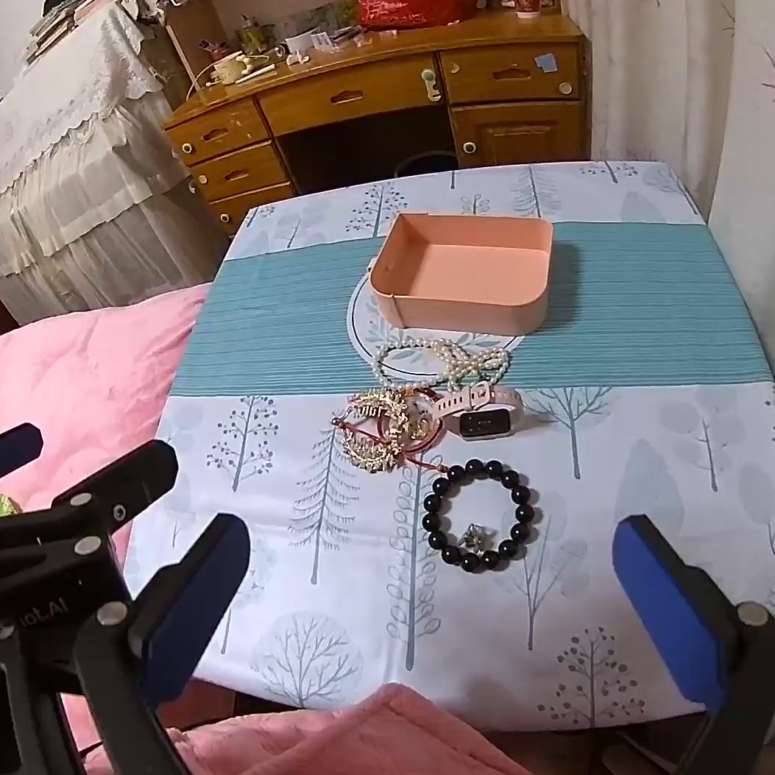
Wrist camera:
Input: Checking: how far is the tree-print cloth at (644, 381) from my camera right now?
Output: 37.4 cm.
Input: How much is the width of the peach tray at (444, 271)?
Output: 18.6 cm.
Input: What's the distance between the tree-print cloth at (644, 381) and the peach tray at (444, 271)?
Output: 24.4 cm.
